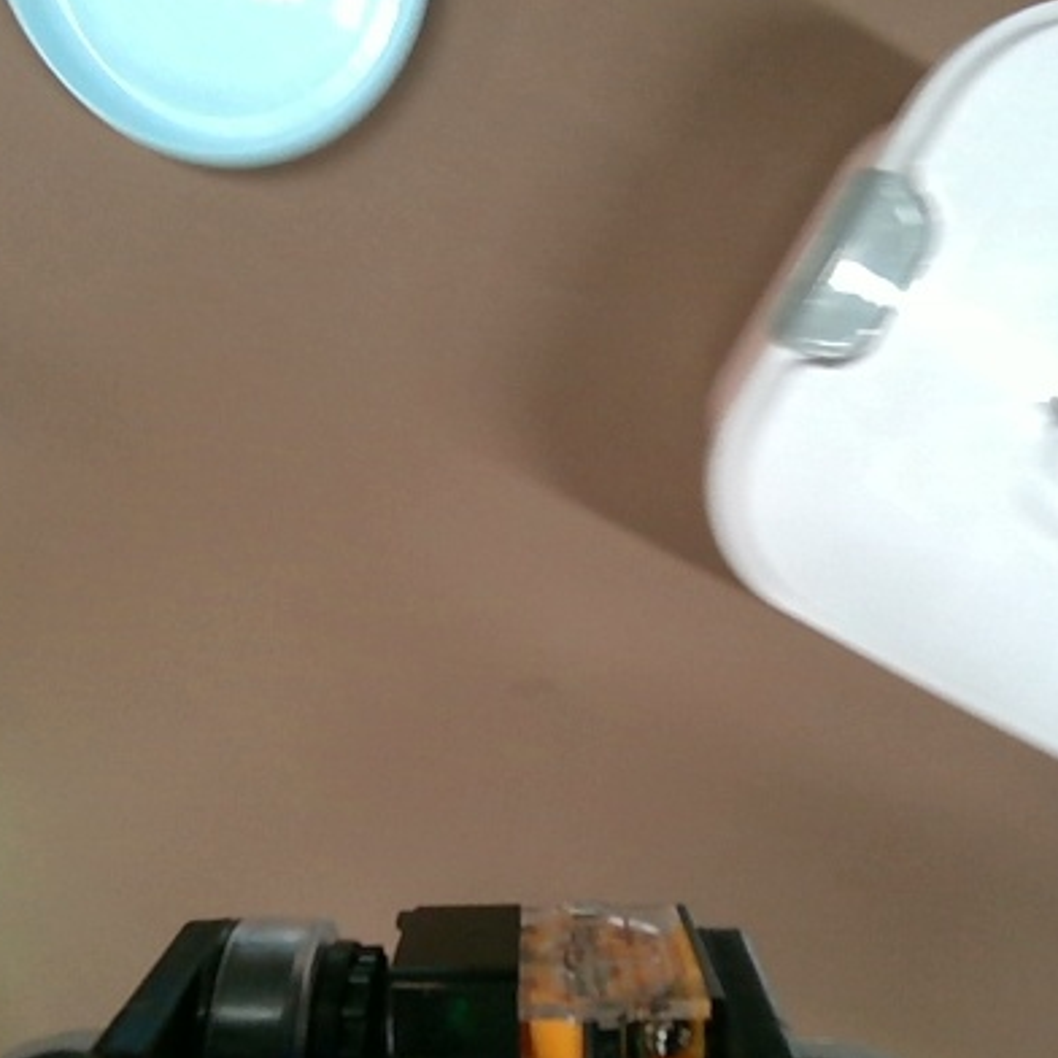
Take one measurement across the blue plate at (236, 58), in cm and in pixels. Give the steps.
Actual span ≈ 15.9 cm
Edge pixels: (44, 58), (406, 58)
Span in pixels = 406 - 44 = 362 px
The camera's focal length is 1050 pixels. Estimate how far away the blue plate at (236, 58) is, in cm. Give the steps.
Distance = focal length * actual span / span in pixels = 1050 * 15.9 / 362 = 46.1 cm
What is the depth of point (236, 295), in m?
0.508
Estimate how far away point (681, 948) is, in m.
0.140
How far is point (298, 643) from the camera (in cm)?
57.2
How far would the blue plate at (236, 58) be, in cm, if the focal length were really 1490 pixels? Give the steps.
Distance = focal length * actual span / span in pixels = 1490 * 15.9 / 362 = 65.4 cm
